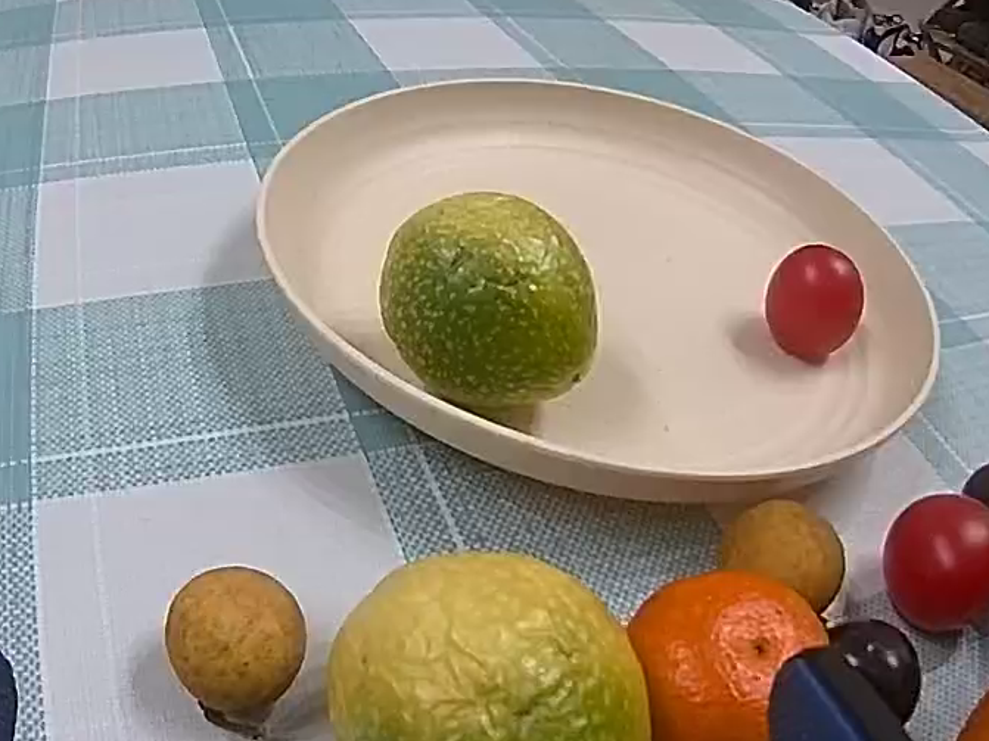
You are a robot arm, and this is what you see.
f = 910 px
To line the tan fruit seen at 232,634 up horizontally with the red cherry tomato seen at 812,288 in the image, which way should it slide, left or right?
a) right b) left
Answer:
a
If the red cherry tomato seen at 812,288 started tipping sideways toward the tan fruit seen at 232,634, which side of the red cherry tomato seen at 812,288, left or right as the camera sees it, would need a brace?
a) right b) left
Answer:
b
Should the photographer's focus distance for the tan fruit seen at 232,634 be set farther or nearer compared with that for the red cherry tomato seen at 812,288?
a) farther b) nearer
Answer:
b
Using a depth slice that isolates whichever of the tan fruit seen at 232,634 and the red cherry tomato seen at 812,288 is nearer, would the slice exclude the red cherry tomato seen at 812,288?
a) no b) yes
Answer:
b
